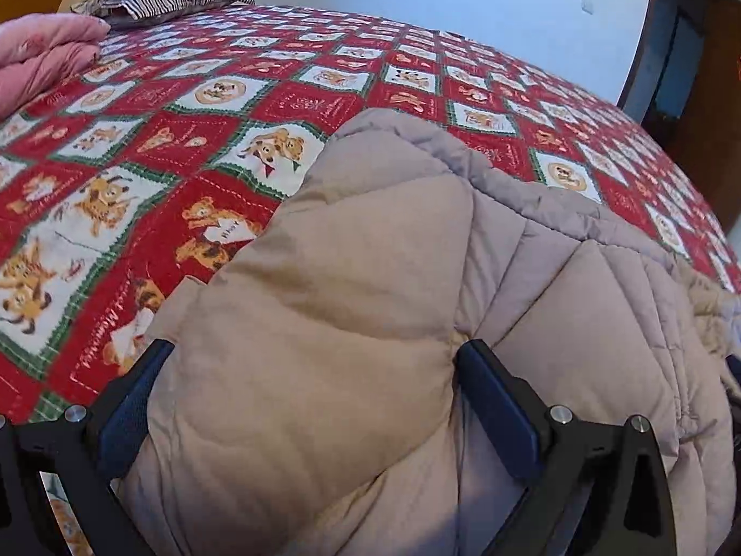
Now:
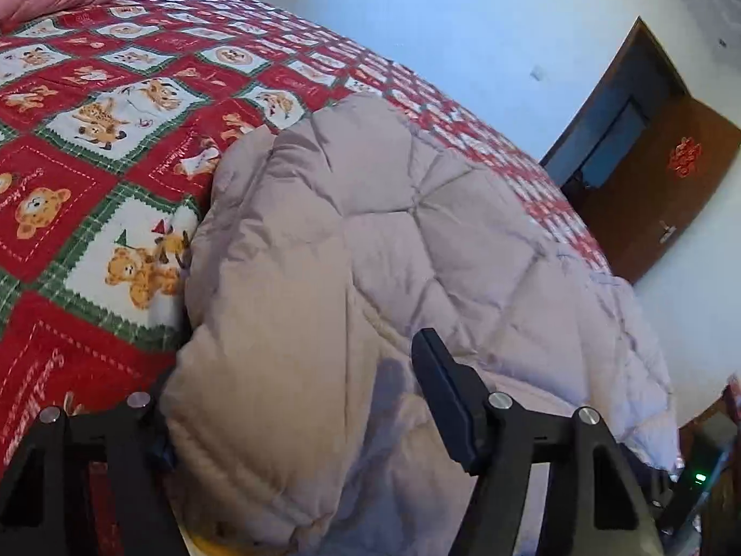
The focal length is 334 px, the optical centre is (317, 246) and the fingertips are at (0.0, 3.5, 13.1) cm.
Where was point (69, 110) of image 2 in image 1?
out of view
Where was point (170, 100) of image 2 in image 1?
[118, 204]
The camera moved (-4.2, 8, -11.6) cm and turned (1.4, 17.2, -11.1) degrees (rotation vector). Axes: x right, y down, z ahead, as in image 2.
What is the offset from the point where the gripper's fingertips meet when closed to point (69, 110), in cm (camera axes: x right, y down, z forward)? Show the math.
Match in image 1: out of view, so can't triangulate
Depth by eye ≈ 19.1 cm
Right of the camera ≈ -19.4 cm
Down from the camera ≈ -10.6 cm
Offset = (right, down, depth) − fingertips = (-19.4, -10.6, 19.1) − (0.0, 3.5, 13.1) = (-19.4, -14.1, 6.0) cm
If I closed now, would that point be between the fingertips? no
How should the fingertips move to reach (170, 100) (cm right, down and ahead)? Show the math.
Match in image 1: (118, 204)
Lens distortion: noticeable, but triangulation still works here
With the camera's turn undone = (118, 204) rotated by (-1.4, -17.2, 11.1) degrees = (-35, 143)
Disparity in x = -35 − 170 = -205 px
Pixels from centre = -35 − 317 = -352 px
Depth = (focal length × move right − pixels from centre × move ahead) ÷ disparity = (334 × (-4.2) − (-352) × (-11.6)) ÷ (-205) = (-1402.8 − 4083.2) ÷ (-205) = -5486 ÷ (-205) = 26.8 cm
Right of the camera ≈ -13.7 cm
Down from the camera ≈ -13.7 cm
Offset = (right, down, depth) − fingertips = (-13.7, -13.7, 26.8) − (0.0, 3.5, 13.1) = (-13.7, -17.2, 13.7) cm
If I closed now, would that point be between the fingertips? no
